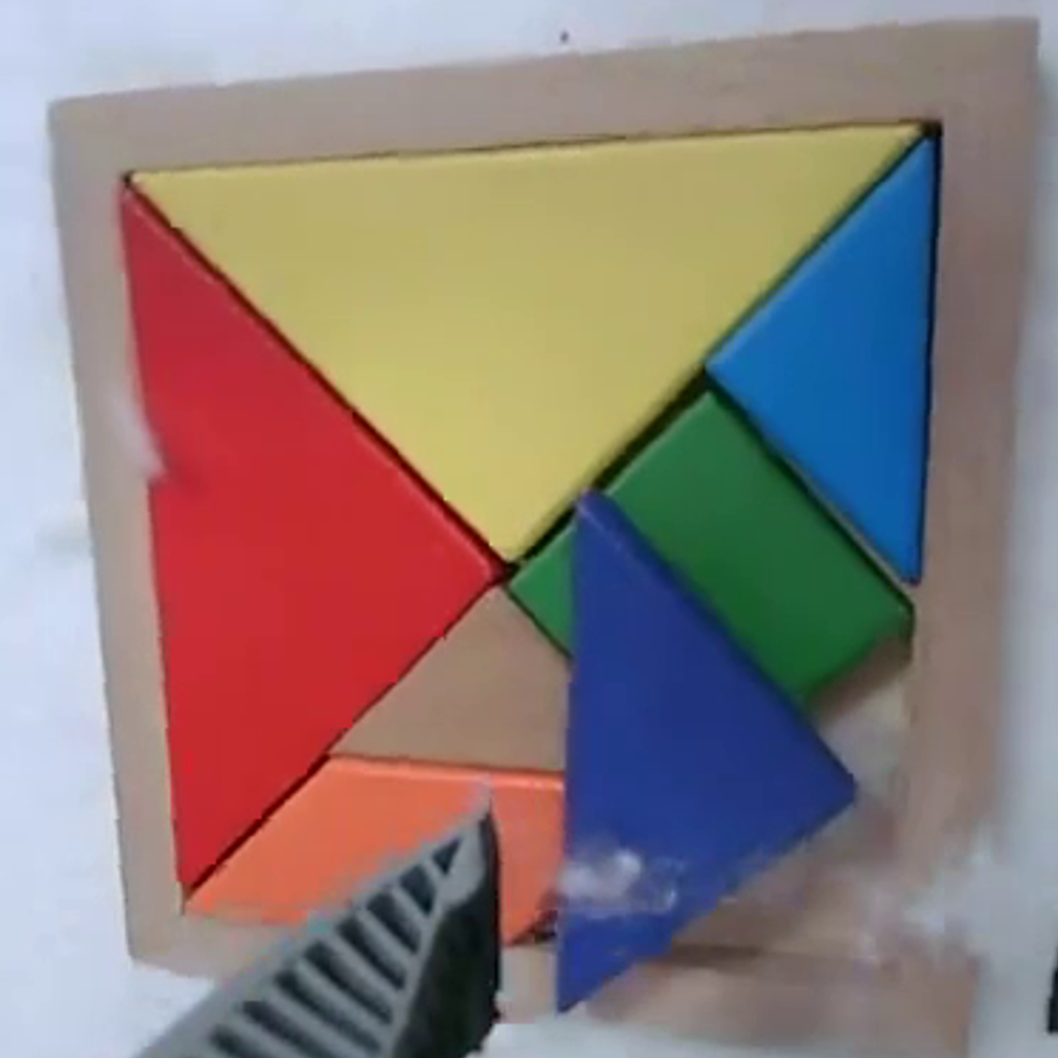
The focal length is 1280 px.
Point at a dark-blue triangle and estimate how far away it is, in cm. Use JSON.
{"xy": [684, 738], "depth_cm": 15.5}
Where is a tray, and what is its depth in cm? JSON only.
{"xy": [524, 86], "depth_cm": 15.1}
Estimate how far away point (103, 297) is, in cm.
17.2
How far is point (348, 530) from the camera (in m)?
0.17
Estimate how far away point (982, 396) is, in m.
0.15
